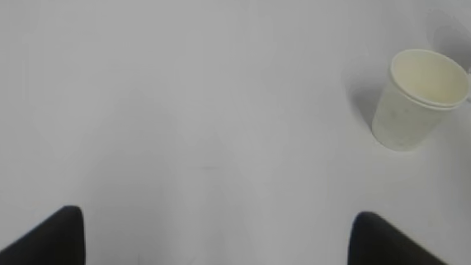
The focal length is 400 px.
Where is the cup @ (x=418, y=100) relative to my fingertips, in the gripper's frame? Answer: 17.8 cm right, 3.6 cm down and 25.0 cm forward
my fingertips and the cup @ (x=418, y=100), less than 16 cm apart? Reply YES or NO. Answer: NO
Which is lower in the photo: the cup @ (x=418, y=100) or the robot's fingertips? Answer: the robot's fingertips
